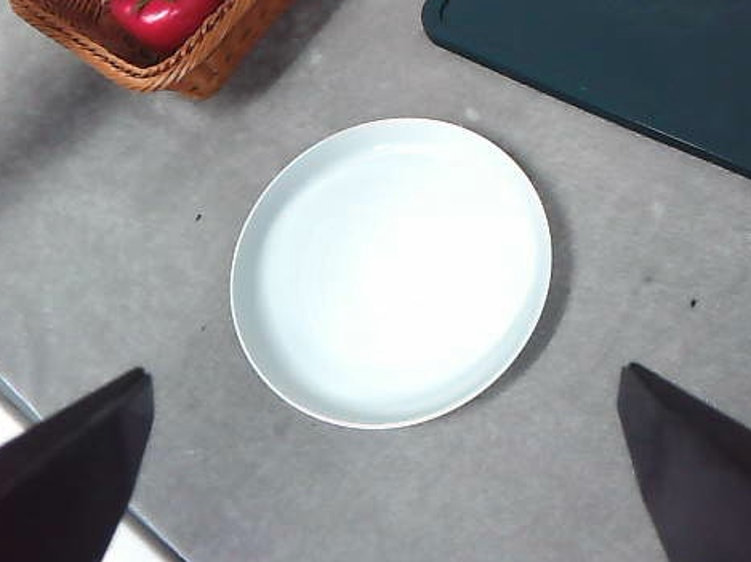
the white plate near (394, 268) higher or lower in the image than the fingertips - higher
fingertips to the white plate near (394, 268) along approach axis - 0.273 meters
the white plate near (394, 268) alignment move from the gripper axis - right 0.005 meters; down 0.107 meters
